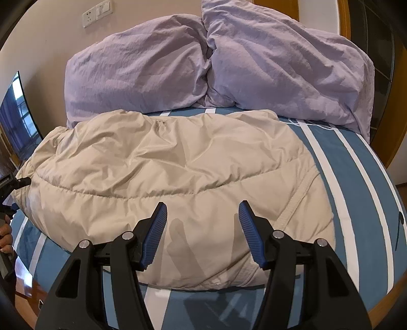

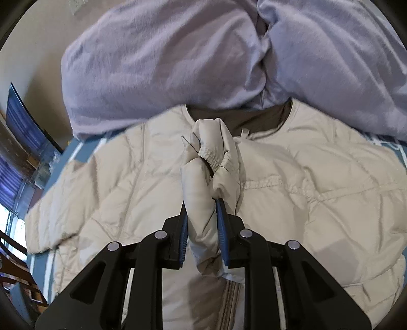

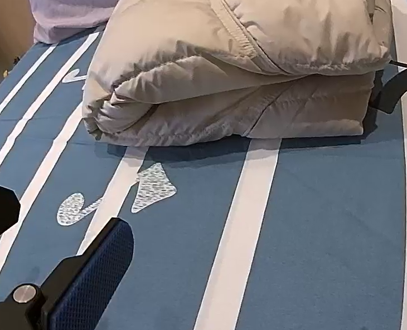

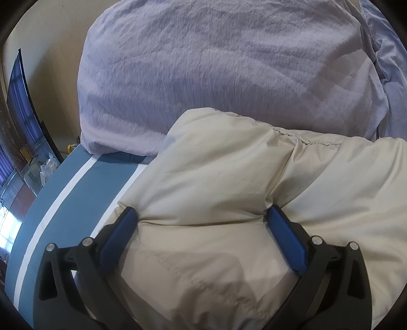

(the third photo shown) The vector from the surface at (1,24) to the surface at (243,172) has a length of 114.2 centimeters.
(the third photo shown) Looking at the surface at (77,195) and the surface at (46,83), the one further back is the surface at (46,83).
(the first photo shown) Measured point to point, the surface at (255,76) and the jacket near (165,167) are 32.0 centimeters apart.
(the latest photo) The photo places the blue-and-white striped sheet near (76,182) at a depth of 20.7 centimeters.
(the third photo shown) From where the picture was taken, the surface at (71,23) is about 61.8 centimeters away.
